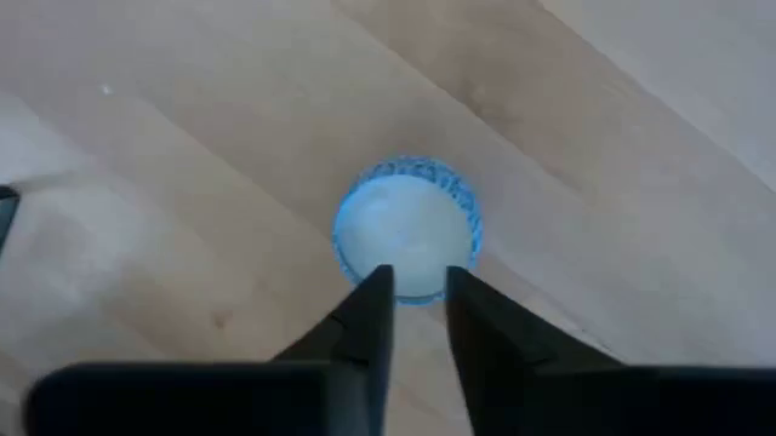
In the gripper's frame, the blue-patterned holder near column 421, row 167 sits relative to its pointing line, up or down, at 0.019 metres up.
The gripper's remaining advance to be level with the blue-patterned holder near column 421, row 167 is 0.056 metres.
